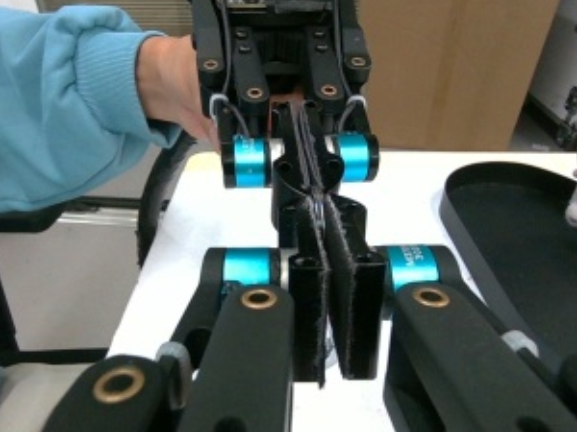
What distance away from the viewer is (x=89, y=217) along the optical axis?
1574mm

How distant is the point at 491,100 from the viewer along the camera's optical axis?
1841 millimetres

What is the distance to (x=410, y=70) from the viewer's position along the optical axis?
1794 millimetres

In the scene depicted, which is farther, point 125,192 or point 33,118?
point 125,192

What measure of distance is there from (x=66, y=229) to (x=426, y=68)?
1585mm

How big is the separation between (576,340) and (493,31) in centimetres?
169.9

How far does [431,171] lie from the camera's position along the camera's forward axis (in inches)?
20.82

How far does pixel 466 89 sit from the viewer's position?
71.74 inches

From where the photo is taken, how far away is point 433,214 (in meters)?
0.45

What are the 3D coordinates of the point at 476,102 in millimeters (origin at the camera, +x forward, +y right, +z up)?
(1852, 820, 497)

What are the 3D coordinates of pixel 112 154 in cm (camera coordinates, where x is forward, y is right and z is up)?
(32.3, -13.8, 4.8)

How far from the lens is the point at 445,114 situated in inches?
74.63

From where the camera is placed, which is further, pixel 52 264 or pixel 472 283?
pixel 52 264

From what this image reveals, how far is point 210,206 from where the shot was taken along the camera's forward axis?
0.47 meters

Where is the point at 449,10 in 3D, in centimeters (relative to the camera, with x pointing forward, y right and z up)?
(165.1, 62.8, 80.7)

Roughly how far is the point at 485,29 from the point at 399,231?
160.6 cm

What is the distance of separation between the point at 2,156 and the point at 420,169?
44.8 cm

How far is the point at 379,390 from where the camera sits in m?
0.28

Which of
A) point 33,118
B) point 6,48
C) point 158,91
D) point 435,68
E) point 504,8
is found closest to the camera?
point 158,91

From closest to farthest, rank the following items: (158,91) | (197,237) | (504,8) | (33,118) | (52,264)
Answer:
(158,91), (33,118), (197,237), (52,264), (504,8)

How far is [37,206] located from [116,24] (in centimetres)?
20.0

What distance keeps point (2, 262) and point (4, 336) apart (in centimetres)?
100.5

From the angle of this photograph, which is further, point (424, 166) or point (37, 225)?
point (424, 166)
